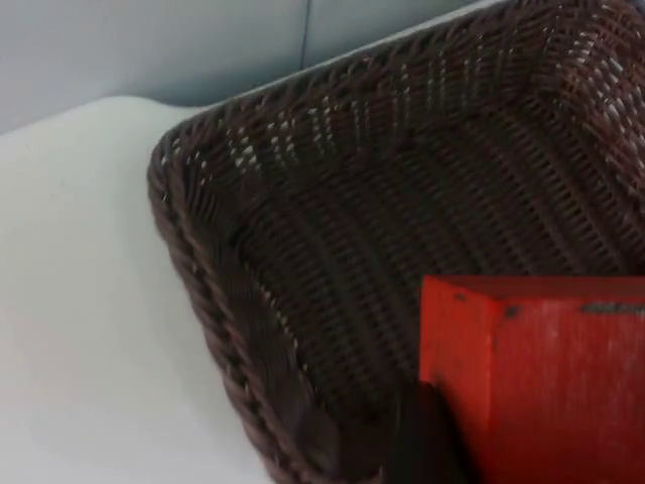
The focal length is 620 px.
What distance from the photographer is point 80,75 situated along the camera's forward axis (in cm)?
33.9

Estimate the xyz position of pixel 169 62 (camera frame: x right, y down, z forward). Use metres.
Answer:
(-0.092, -0.112, 0.364)

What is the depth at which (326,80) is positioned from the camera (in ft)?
1.003

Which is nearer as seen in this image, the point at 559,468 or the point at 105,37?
the point at 559,468

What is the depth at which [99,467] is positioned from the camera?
1.019 feet

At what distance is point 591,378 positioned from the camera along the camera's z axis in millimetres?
86

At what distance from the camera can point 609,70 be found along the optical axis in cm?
36.0

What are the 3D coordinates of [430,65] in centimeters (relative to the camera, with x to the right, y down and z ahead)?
(5.5, -9.9, 32.7)

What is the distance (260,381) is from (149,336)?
0.097m

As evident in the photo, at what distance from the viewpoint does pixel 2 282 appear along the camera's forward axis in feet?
1.084

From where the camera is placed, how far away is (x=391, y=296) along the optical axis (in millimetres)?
334

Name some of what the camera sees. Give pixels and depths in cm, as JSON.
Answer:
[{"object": "red cube", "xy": [548, 387], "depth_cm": 8.7}]

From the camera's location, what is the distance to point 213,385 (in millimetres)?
327

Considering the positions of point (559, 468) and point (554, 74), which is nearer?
point (559, 468)

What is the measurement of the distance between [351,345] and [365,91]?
132 millimetres

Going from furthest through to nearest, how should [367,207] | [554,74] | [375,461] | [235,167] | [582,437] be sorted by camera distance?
[554,74], [367,207], [235,167], [375,461], [582,437]

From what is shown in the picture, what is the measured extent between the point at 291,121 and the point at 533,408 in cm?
24.5

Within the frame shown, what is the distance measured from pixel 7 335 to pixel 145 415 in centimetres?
8.3
